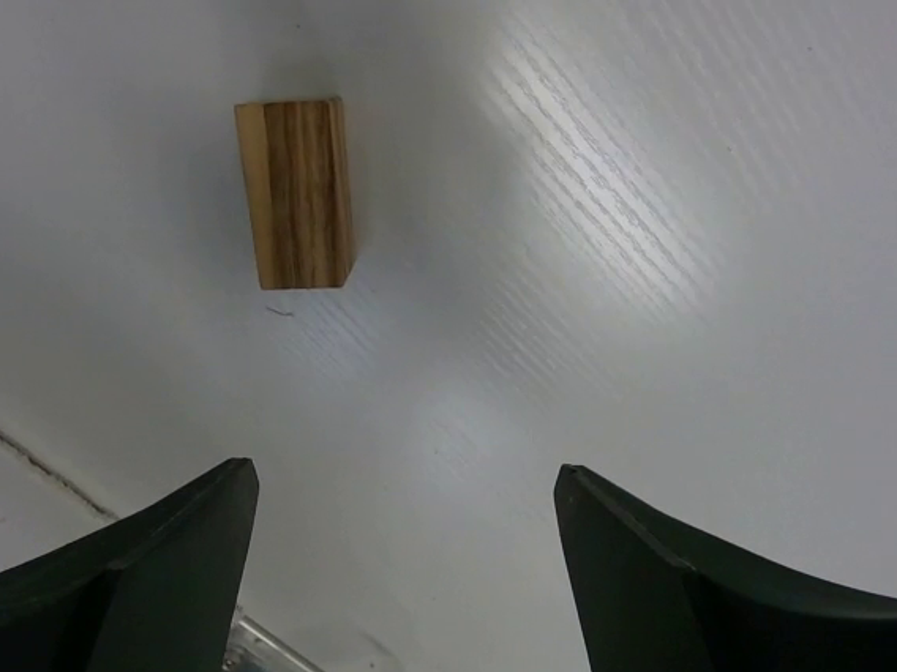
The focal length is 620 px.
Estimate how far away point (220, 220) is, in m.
0.233
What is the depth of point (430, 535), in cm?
29.6
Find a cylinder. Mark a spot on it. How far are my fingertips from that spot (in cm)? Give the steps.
Where the fingertips would meet: pixel (400, 476), depth: about 14.9 cm
Cylinder: pixel (296, 193), depth: about 19.9 cm
Ahead = object depth - fingertip depth = 19.9 - 14.9 = 5.0 cm
Right of the fingertips: about -3.5 cm
Down from the fingertips: about -8.3 cm
Distance = sqrt(ahead^2 + right^2 + down^2) = sqrt(5.0^2 + (-3.5)^2 + (-8.3)^2) = 10.3 cm
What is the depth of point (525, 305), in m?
0.241
